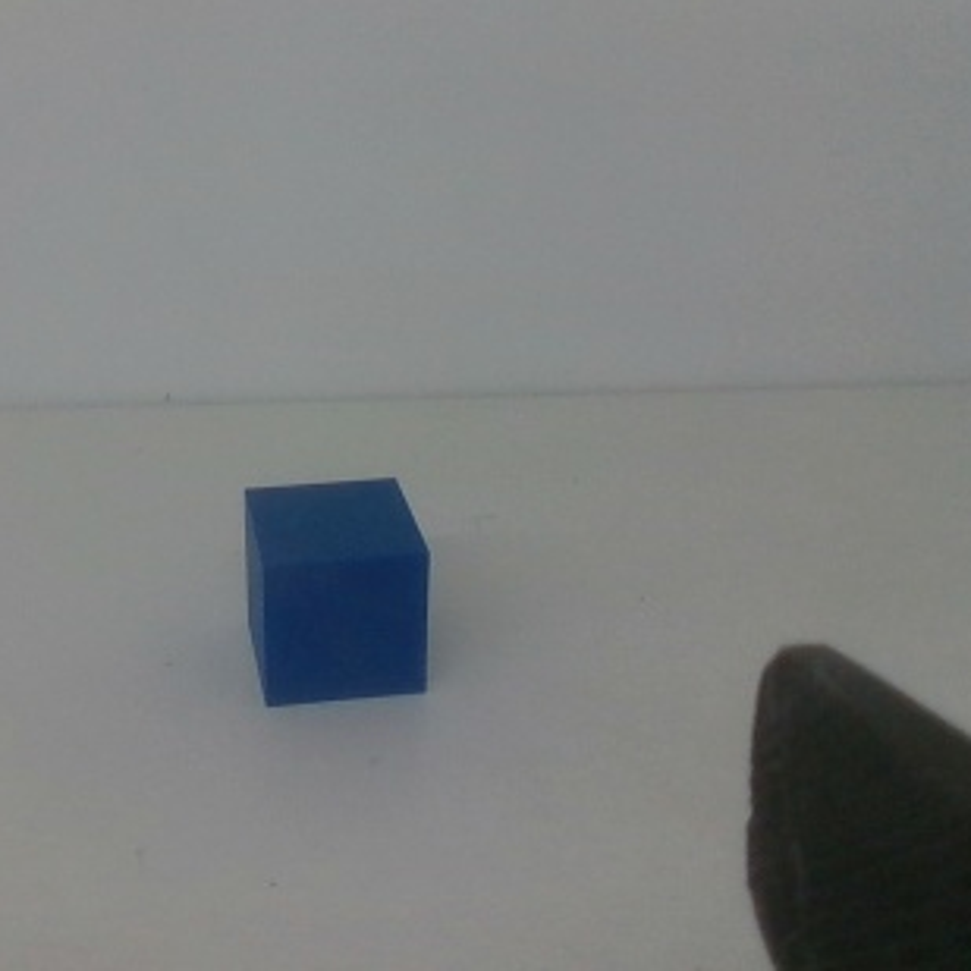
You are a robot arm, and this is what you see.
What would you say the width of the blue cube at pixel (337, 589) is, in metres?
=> 0.055 metres
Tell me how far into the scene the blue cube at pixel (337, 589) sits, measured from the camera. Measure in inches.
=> 17.3 inches
